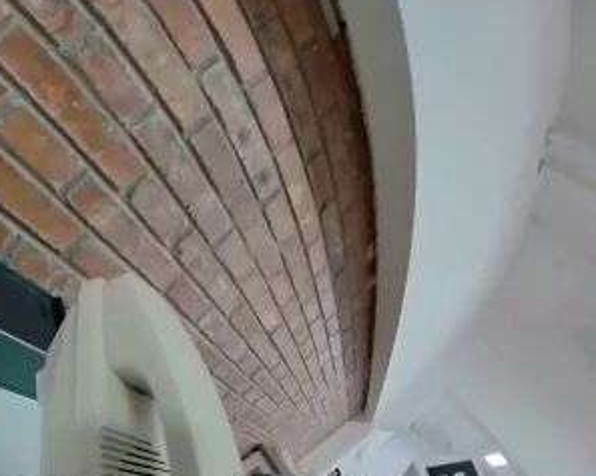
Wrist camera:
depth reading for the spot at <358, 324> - 1.22m
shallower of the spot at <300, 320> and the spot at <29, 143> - the spot at <29, 143>
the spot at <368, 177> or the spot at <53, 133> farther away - the spot at <368, 177>
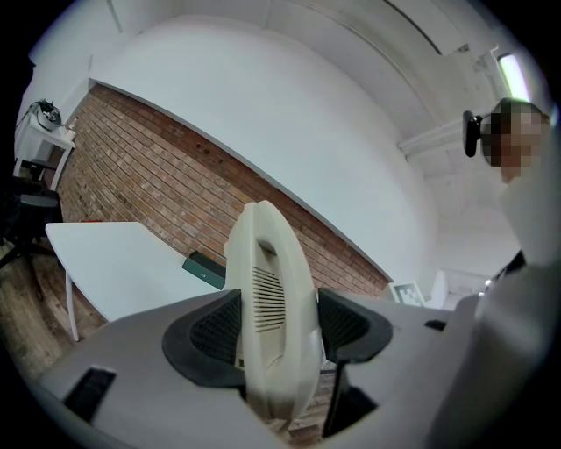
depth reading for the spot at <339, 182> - 0.82m
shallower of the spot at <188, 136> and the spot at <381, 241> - the spot at <188, 136>
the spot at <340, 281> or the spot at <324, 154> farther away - the spot at <340, 281>
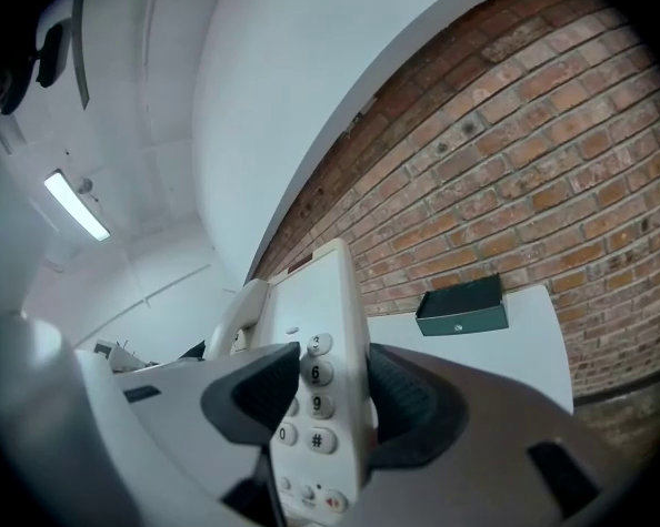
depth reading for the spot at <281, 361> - 0.08m
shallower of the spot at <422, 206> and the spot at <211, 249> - the spot at <422, 206>
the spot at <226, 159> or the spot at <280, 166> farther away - the spot at <226, 159>
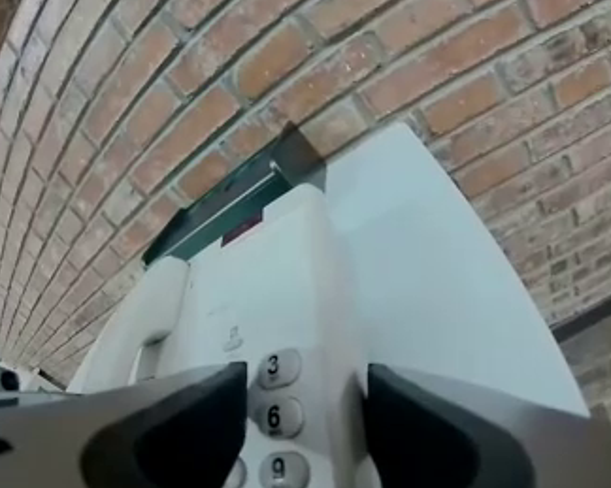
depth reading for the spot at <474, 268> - 0.15m
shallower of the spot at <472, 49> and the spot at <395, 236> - the spot at <395, 236>
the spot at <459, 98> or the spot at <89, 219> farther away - the spot at <89, 219>
